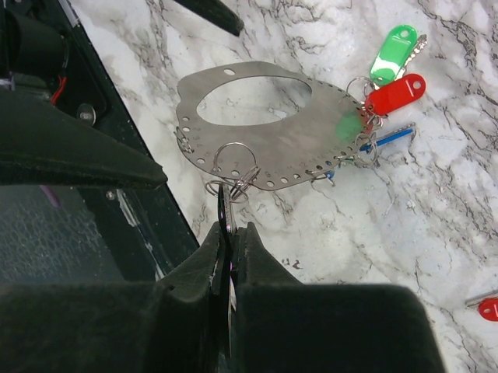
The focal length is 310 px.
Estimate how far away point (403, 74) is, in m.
0.245
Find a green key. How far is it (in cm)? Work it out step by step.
Location: (400, 42)
Edge pixels: (381, 48), (405, 62)
Size in the image = √((405 - 381)² + (62 - 48)²) = 28 px
Real size ≈ 2.1 cm
Distance = focal length · real size / size in the image = 310 · 2.1 / 28 = 23.2 cm
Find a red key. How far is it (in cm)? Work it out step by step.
Location: (405, 89)
Edge pixels: (367, 109), (424, 80)
Size in the image = √((424 - 367)² + (109 - 80)²) = 64 px
Real size ≈ 5.0 cm
Distance = focal length · real size / size in the image = 310 · 5.0 / 64 = 24.2 cm
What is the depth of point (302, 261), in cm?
30.7
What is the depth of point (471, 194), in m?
0.245
